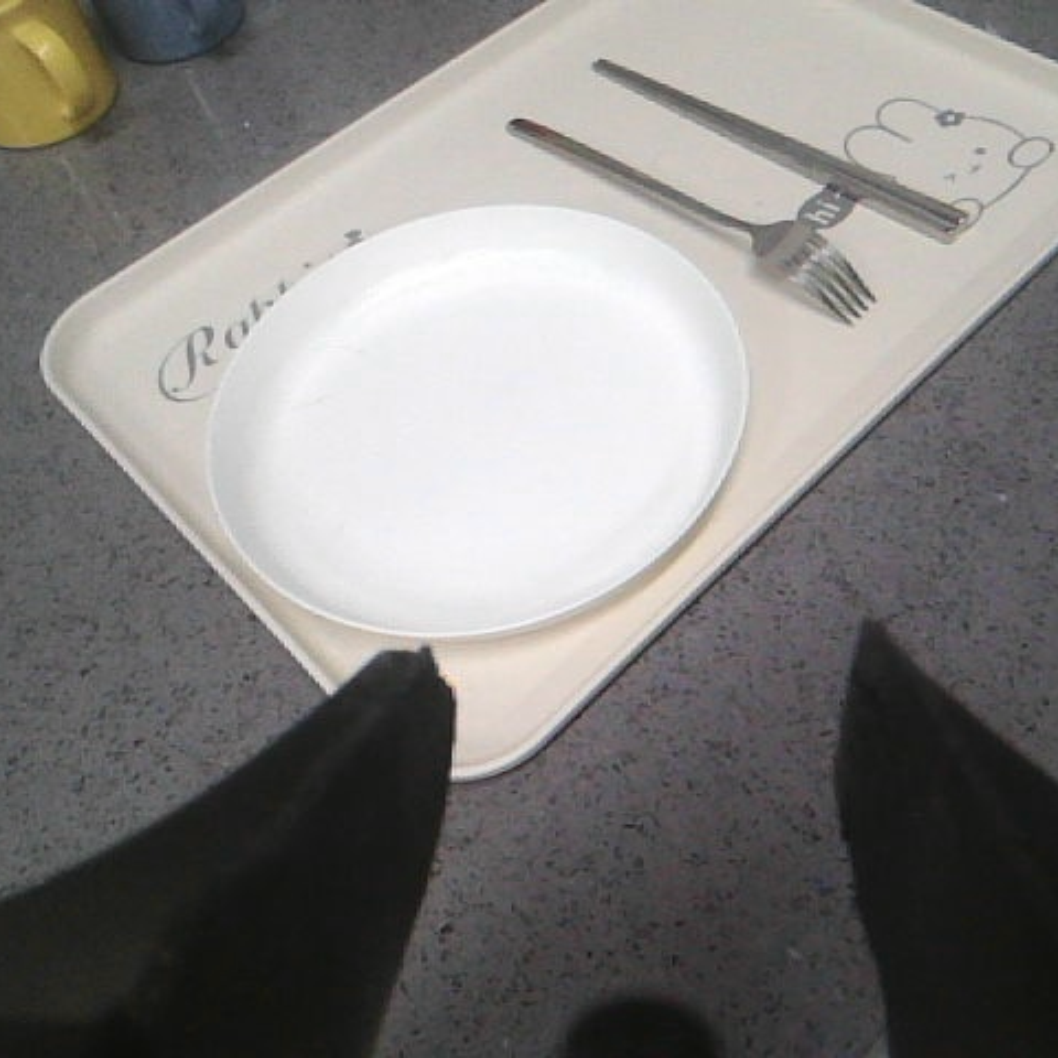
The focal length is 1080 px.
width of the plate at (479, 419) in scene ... 18.1 cm
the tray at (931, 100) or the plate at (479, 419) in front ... the plate
